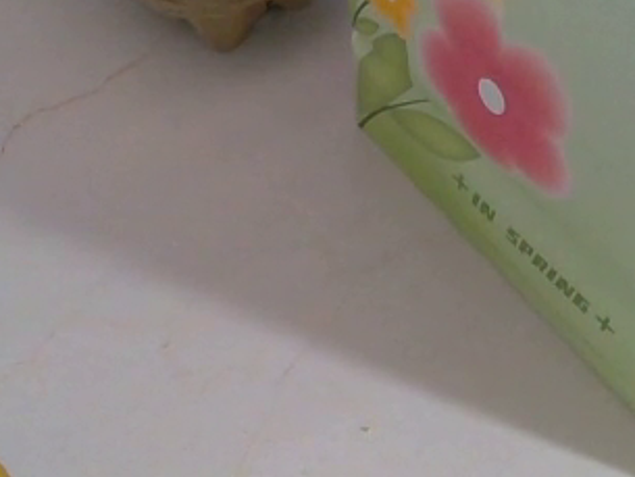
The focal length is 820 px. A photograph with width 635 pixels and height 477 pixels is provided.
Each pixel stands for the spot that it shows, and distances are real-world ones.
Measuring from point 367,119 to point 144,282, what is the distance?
112mm

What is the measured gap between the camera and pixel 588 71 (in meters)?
0.20

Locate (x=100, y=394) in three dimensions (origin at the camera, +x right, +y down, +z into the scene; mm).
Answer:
(-75, 54, 297)

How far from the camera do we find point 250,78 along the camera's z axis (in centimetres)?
37.1

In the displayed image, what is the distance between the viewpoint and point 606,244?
9.47 inches

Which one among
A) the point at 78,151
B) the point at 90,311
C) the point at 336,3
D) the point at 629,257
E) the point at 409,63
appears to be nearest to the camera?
the point at 629,257

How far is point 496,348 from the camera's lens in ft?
0.97

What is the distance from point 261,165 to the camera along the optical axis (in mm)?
345

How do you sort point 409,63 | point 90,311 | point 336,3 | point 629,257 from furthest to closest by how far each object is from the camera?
point 336,3 > point 90,311 > point 409,63 > point 629,257

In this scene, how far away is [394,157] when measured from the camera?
33.9 cm

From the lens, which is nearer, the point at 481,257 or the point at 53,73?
the point at 481,257

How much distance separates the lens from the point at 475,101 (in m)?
0.26

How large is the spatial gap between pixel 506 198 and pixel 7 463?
0.19 m

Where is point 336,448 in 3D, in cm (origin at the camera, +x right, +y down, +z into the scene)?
(0.7, 7.1, 28.2)

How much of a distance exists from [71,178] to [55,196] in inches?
0.42

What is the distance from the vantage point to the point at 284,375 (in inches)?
11.67

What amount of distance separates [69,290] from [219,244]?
0.06 meters

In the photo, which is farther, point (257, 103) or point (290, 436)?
point (257, 103)

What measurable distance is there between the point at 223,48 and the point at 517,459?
21.9 cm

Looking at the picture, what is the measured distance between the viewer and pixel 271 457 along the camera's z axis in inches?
11.09

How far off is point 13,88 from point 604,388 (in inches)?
11.07

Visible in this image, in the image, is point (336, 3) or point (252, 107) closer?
point (252, 107)

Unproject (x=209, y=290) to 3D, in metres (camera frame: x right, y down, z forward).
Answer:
(-0.040, 0.019, 0.316)
